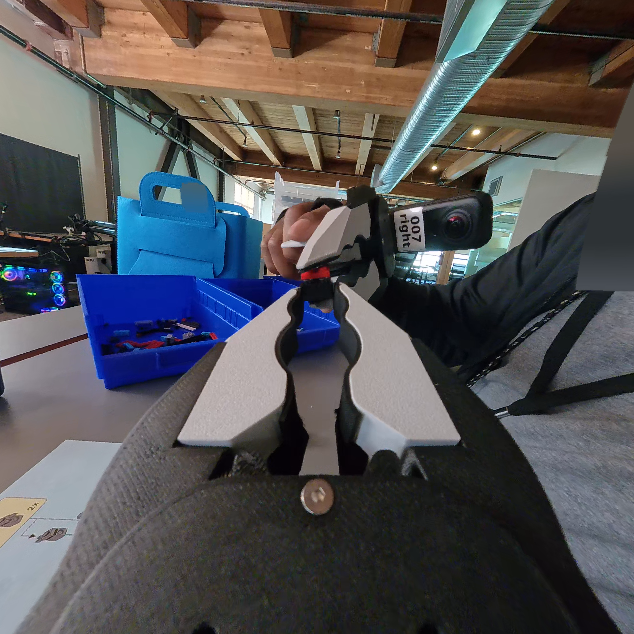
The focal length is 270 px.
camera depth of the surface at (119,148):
453.3 centimeters.
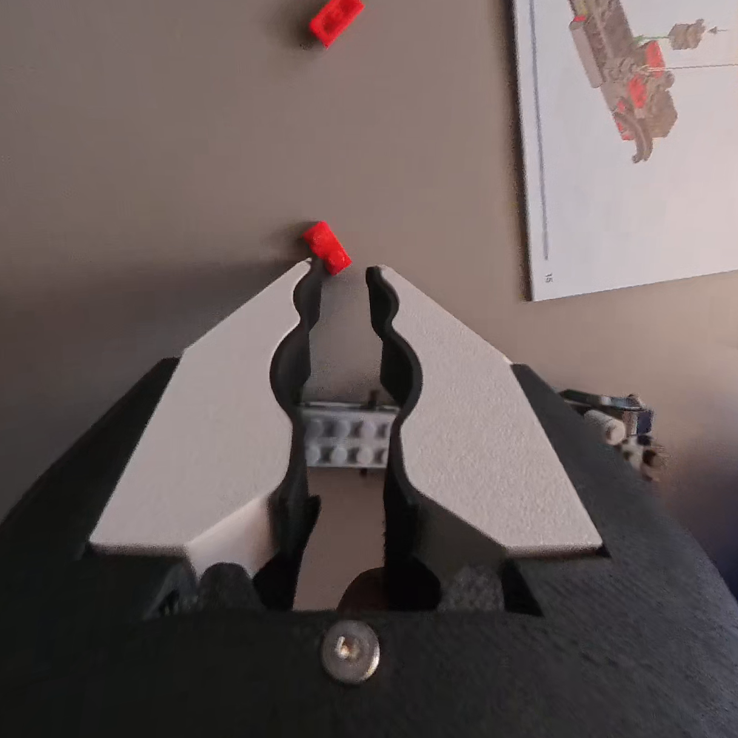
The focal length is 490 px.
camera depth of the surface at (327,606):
17.9 centimeters.
